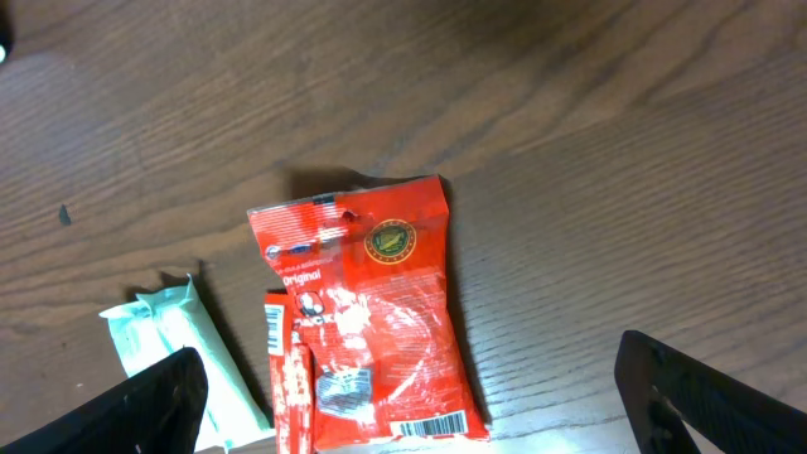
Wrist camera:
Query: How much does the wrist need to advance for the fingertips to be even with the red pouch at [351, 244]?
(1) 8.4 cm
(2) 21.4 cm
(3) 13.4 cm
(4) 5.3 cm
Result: 3
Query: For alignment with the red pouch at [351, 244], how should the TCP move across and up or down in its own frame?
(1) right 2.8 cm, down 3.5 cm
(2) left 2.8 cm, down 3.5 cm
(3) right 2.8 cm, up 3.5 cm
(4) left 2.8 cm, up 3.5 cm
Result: 2
